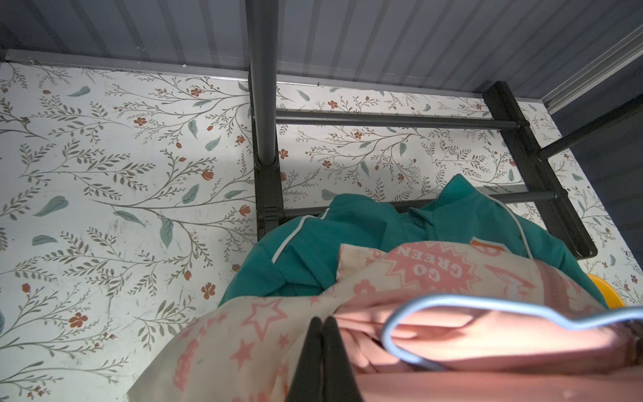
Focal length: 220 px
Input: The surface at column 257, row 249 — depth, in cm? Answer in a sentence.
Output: Relative to the camera, the surface at column 257, row 249 sits at a depth of 20.3 cm.
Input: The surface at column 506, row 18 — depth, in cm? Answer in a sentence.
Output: Relative to the camera, the surface at column 506, row 18 sits at a depth of 42.0 cm.
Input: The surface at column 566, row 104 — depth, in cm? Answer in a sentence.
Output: Relative to the camera, the surface at column 566, row 104 sits at a depth of 60.2 cm.
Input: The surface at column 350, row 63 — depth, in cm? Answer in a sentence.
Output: Relative to the camera, the surface at column 350, row 63 sits at a depth of 46.2 cm.
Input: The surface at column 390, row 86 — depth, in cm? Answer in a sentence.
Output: Relative to the camera, the surface at column 390, row 86 sits at a depth of 49.1 cm.
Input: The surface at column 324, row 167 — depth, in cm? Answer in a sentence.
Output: Relative to the camera, the surface at column 324, row 167 sits at a depth of 37.9 cm.
